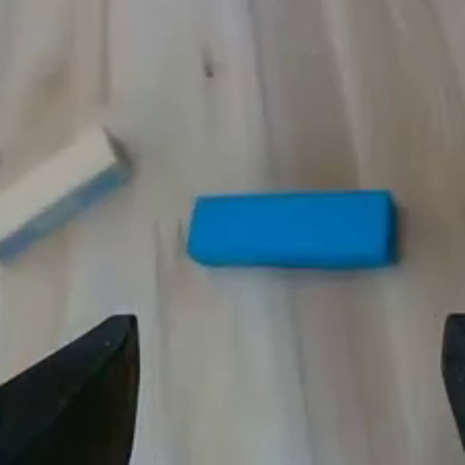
Input: how wide would u say the blue rectangular plastic brick near (x=260, y=229) is
(in millimeters) A rough figure will do.
Output: 27
Input: What's the physical length of the blue rectangular plastic brick near (x=260, y=229)? (in millimeters) A rough figure will do.
Output: 76
Input: what is distance of the blue rectangular plastic brick near (x=260, y=229) to the camera
(in millimeters) A rough figure will do.
Output: 243
